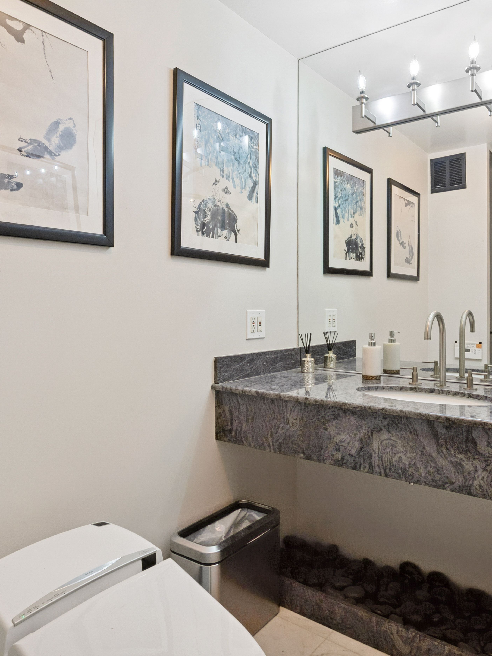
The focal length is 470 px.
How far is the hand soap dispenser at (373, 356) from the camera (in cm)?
195.5
